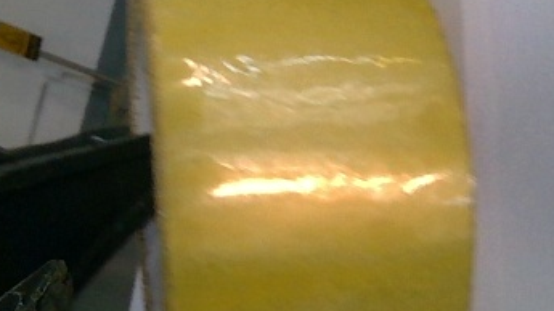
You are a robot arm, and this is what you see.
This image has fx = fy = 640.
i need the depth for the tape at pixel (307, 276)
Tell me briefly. Somewhere near 3.9 inches.
